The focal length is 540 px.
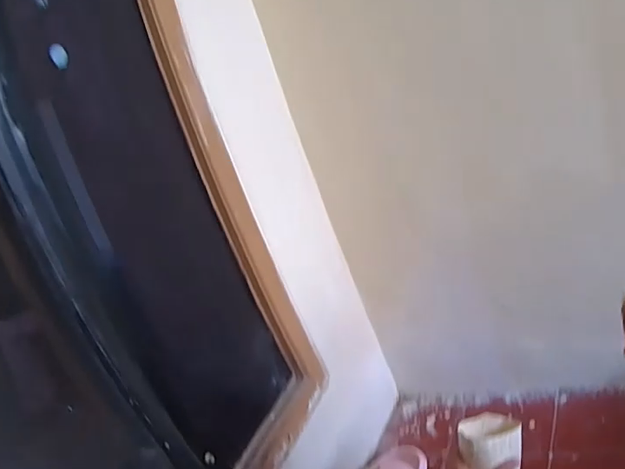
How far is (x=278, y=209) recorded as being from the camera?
0.881 meters

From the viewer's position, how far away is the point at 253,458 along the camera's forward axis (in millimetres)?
741

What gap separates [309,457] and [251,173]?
474mm

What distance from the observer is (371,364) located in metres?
1.069

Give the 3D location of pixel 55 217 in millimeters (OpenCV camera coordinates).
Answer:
(-245, -11, 465)

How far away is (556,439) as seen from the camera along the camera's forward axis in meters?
0.860

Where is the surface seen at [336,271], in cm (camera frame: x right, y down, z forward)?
(4.3, 6.8, 99.1)

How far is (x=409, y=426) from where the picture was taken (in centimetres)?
105.4

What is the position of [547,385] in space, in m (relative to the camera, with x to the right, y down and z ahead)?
(0.463, 0.315, 0.974)

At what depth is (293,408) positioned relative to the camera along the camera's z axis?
0.846 m

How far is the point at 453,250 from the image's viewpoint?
89.7 cm

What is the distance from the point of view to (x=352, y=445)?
954mm

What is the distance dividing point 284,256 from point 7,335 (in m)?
0.925

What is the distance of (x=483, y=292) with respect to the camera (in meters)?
0.920

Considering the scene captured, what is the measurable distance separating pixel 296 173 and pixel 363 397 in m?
0.454
